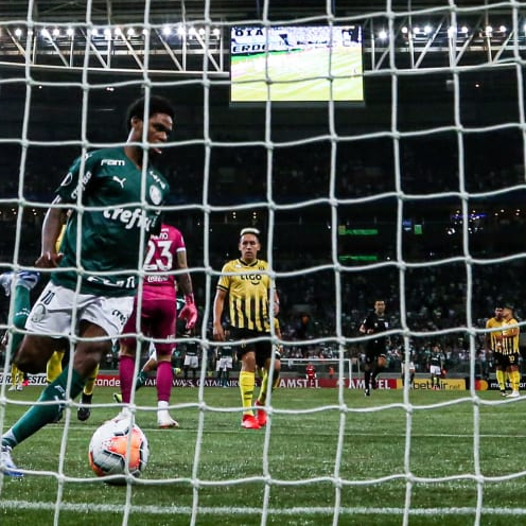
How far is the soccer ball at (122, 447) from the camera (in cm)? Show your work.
Edge pixels: (87, 448), (149, 448)
Actual size ≈ 30.3 cm
Size in pixels = 149 - 87 = 62 px
Focal length ≈ 770 px
Distance from the camera = focal length × actual size / size in pixels = 770 × 30.3 / 62 = 376.3 cm
